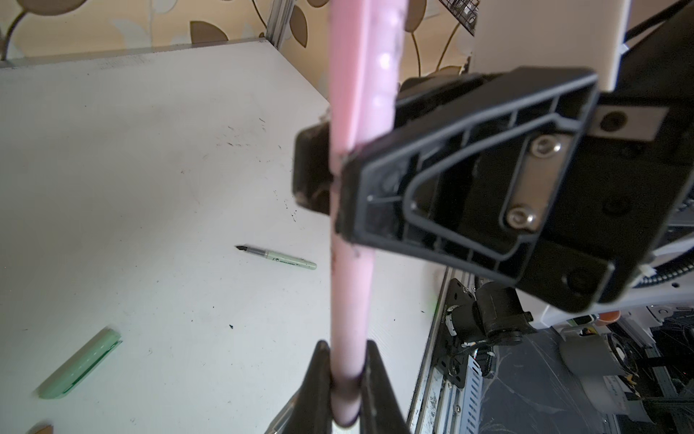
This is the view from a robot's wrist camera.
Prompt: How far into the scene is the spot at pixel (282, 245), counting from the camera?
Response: Approx. 387 millimeters

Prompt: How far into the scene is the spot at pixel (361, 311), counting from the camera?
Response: Approx. 65 millimeters

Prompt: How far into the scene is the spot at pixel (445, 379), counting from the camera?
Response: Approx. 419 millimeters

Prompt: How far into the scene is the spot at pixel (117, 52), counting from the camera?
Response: Approx. 416 millimeters

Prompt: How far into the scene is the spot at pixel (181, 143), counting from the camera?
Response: Approx. 384 millimeters

